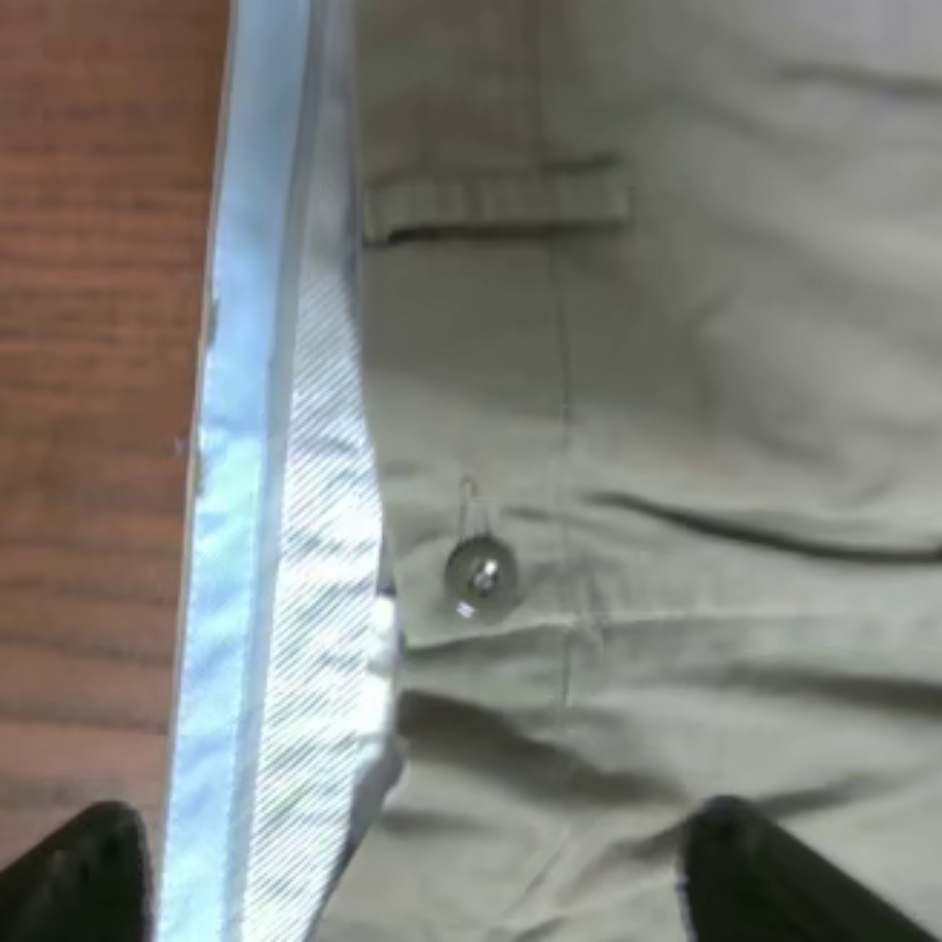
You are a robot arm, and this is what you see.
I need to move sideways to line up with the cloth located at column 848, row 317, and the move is nine centimetres to the right.
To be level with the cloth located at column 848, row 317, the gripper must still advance thirteen centimetres.
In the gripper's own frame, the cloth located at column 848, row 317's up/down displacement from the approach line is two centimetres up.
